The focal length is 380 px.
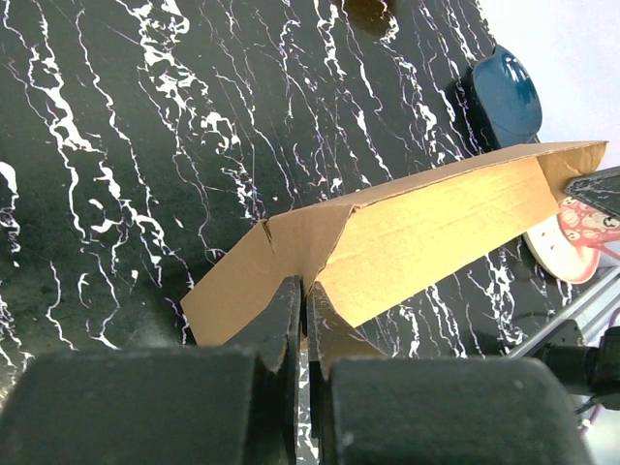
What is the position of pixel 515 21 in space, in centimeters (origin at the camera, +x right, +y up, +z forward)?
(38.5, 40.4, 70.4)

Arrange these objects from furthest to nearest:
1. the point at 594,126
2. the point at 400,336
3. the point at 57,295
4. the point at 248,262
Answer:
the point at 594,126
the point at 400,336
the point at 57,295
the point at 248,262

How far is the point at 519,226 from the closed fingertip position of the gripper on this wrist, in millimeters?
197

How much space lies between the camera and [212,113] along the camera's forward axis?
38.8cm

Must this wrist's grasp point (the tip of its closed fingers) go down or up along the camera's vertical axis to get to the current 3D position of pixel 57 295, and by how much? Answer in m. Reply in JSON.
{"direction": "down", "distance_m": 0.027}

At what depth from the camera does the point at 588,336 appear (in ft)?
1.972

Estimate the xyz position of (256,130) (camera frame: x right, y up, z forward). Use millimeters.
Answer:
(-59, 114, 407)

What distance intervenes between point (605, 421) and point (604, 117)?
0.490 meters

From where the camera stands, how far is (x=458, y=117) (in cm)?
57.6

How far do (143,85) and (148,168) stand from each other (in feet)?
0.278

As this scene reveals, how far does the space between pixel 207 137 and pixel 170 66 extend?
0.081 meters

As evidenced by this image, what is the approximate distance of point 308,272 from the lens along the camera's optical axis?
0.447 ft

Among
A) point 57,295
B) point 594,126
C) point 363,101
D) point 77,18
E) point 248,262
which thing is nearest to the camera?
point 248,262

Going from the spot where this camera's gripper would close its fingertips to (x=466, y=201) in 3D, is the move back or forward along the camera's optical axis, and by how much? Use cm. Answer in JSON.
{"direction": "forward", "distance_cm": 9.8}

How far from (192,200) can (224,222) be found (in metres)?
0.036

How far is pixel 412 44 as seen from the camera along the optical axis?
56.7cm

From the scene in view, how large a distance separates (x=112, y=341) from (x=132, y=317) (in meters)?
0.023

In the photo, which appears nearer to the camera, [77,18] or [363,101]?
[77,18]

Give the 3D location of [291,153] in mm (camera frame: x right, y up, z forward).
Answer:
(-23, 92, 421)

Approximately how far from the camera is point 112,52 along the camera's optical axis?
13.95 inches

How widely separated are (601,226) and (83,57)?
701mm

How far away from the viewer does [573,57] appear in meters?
0.648

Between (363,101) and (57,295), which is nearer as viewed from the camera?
(57,295)

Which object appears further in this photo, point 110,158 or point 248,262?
point 110,158

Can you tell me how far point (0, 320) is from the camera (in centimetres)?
27.2

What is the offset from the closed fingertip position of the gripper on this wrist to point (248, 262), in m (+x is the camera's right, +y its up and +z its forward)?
(-0.028, 0.007, 0.032)

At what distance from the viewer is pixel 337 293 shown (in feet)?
0.572
